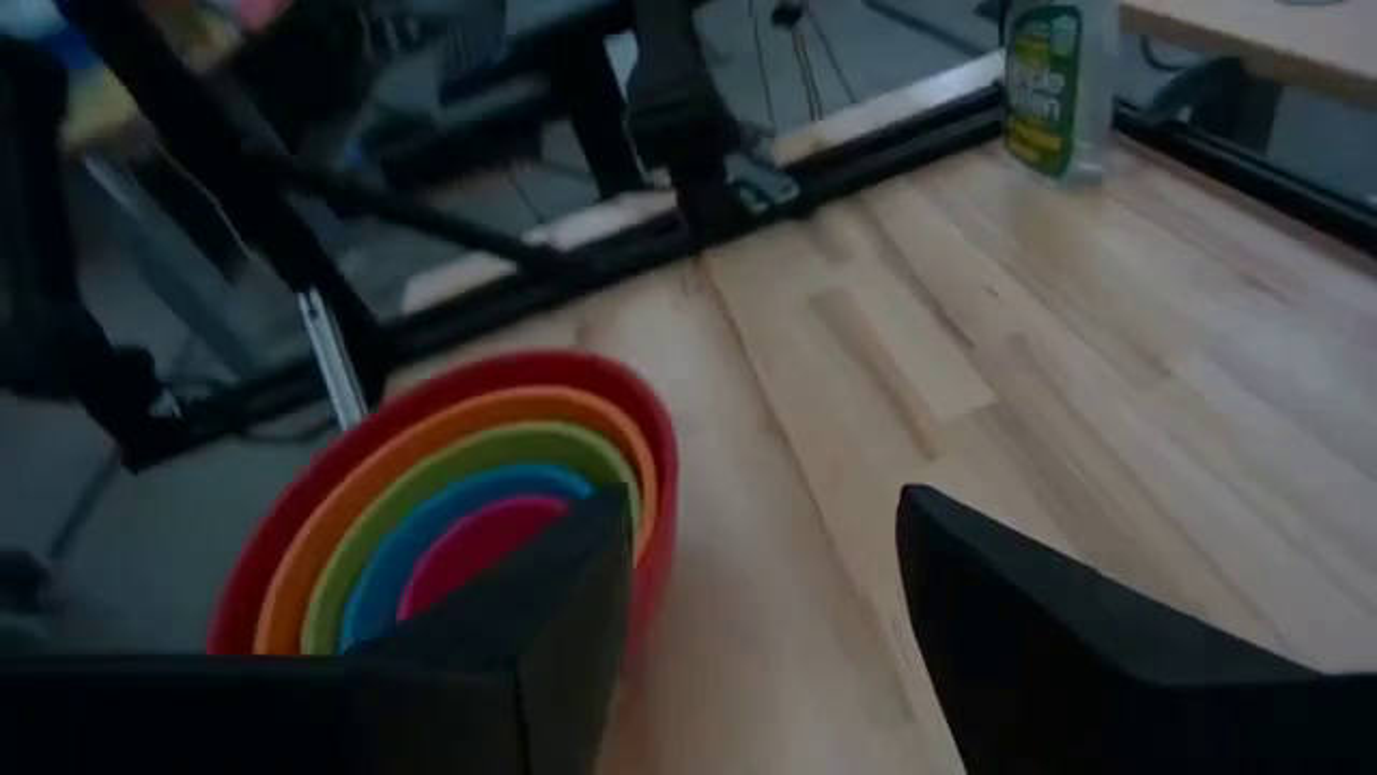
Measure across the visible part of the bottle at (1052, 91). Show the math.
True size ~ 7.9 cm
Endpoints: (1008, 91), (1113, 91)
Size in pixels = 1113 - 1008 = 105 px
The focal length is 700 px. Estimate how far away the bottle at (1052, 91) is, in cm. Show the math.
Distance = focal length * true size / size in pixels = 700 * 7.9 / 105 = 52.7 cm
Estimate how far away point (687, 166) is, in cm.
64.5
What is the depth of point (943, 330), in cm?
50.9
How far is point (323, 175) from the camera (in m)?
0.57
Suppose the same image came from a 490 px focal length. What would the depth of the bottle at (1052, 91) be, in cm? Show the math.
Distance = focal length * true size / size in pixels = 490 * 7.9 / 105 = 36.9 cm
